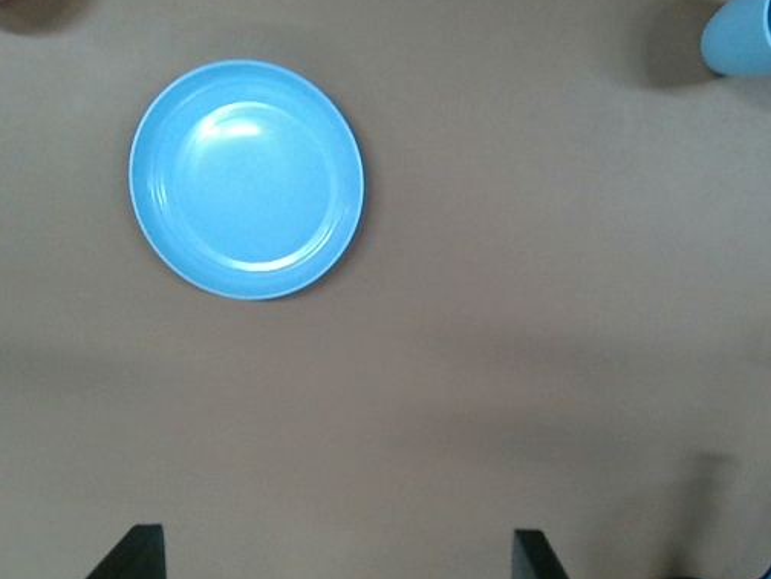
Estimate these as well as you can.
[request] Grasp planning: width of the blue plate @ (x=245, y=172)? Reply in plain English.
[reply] The blue plate @ (x=245, y=172) is approximately 20.1 centimetres in width.
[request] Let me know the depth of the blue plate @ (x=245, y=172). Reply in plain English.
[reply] In camera coordinates, the blue plate @ (x=245, y=172) has a depth of 51.7 centimetres.
